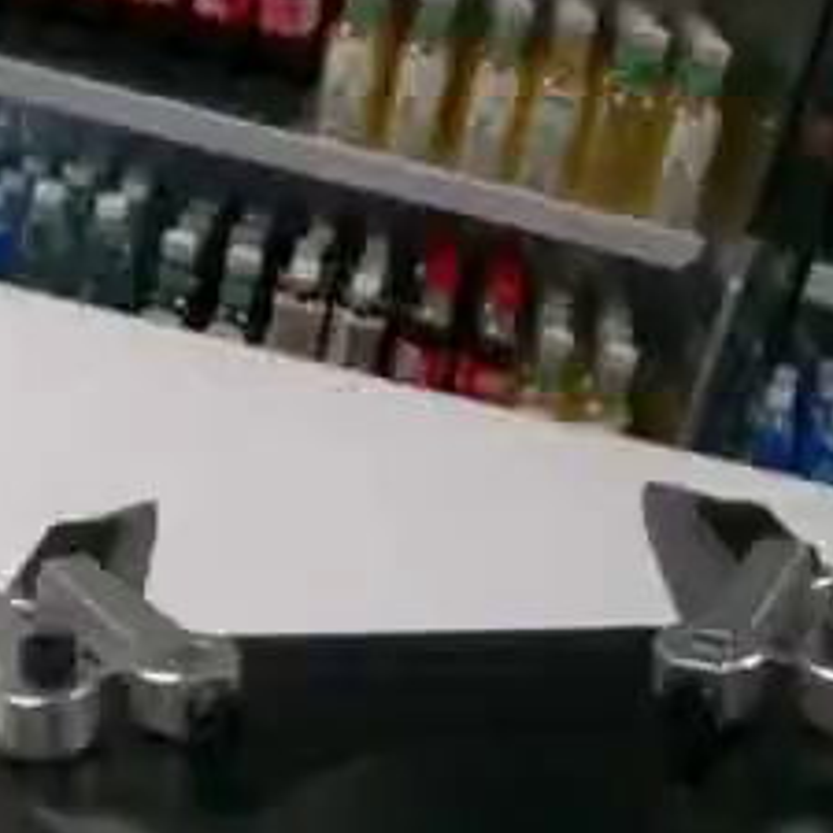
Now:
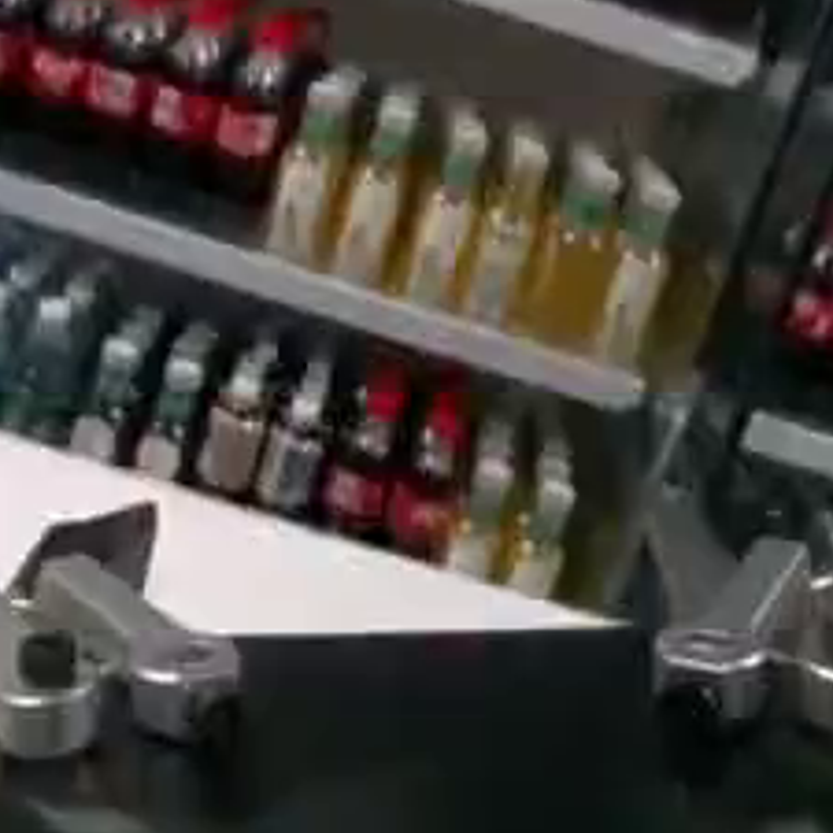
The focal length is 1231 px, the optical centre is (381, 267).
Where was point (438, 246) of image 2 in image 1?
[489, 116]
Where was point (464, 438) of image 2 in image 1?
[524, 306]
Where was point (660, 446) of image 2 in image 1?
[721, 302]
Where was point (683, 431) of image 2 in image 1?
[743, 286]
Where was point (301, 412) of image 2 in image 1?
[362, 290]
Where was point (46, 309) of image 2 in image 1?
[103, 204]
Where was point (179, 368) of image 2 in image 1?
[238, 255]
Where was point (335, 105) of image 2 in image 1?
out of view
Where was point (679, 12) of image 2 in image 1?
out of view
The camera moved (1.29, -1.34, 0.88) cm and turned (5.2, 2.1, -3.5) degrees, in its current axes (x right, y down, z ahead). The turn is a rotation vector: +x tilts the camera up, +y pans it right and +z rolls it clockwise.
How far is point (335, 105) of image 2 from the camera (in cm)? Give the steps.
Match in image 1: out of view, so can't triangulate
Depth ≈ 129.7 cm
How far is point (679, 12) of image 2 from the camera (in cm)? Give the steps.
Match in image 1: out of view, so can't triangulate
Depth ≈ 129.4 cm
